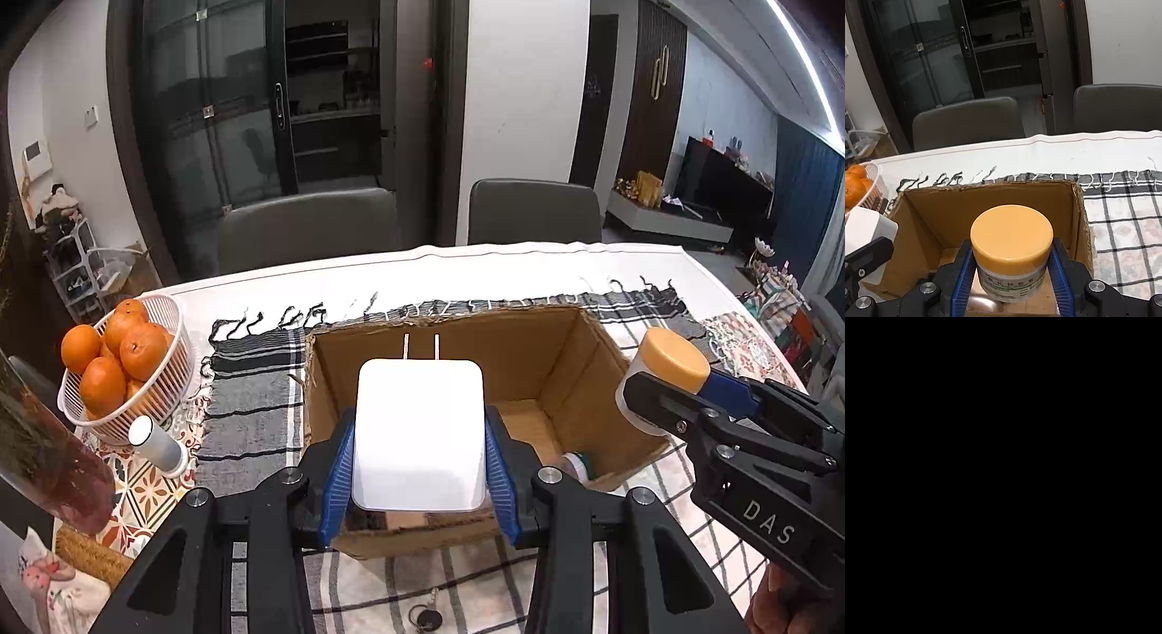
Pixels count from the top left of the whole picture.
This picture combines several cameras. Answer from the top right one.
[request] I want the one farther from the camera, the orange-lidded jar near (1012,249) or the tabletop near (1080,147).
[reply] The tabletop.
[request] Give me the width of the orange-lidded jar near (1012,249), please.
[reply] 1.4 in.
